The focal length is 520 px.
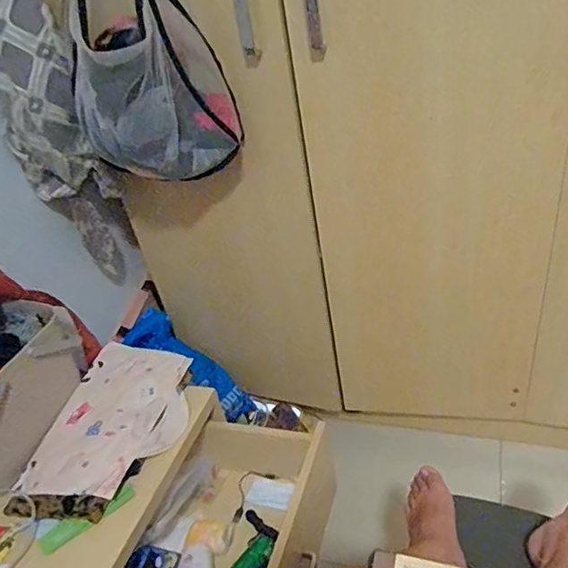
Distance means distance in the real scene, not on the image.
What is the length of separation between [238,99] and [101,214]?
1.325 feet

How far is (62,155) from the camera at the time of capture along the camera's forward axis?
998 millimetres

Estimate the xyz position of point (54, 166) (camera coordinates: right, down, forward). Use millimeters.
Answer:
(-408, -212, 1013)

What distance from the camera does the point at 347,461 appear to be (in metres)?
1.319

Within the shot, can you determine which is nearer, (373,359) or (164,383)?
(164,383)

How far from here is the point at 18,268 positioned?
115.8cm

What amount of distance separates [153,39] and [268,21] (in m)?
0.175

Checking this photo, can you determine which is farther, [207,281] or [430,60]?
[207,281]

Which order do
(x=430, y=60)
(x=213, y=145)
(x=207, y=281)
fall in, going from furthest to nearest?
1. (x=207, y=281)
2. (x=213, y=145)
3. (x=430, y=60)

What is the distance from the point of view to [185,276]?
1.260m

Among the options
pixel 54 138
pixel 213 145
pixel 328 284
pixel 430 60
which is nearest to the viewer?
pixel 430 60

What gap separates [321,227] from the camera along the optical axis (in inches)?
40.17

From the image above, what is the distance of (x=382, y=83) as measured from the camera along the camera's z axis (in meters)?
0.824

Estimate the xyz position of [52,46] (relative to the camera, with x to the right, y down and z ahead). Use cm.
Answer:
(-36.9, -38.5, 90.9)

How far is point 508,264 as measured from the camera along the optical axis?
954 millimetres

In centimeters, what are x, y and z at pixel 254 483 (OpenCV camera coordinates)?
(-4.9, 36.8, 96.5)

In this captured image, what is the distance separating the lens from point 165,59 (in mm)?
798

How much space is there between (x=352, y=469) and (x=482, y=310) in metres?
0.560

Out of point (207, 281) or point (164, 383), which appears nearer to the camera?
point (164, 383)

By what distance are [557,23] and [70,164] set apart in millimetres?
845

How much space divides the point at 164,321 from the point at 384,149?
707 millimetres

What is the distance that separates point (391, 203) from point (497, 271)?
0.253 metres

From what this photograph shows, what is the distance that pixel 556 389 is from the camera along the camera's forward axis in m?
1.075
